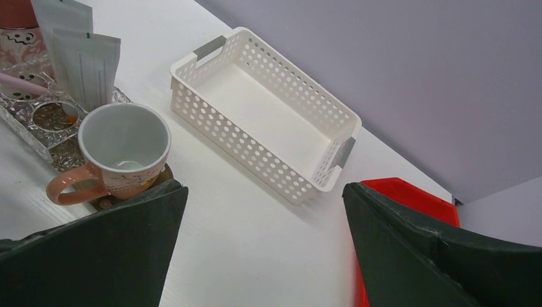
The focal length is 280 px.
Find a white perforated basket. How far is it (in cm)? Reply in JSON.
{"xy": [247, 98], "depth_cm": 54.3}
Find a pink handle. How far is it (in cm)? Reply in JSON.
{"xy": [80, 174], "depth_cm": 25.2}
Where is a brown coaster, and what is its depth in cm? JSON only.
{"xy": [106, 199], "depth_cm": 32.5}
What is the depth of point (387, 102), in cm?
61.0
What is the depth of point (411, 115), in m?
0.602
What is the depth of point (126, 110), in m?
0.288
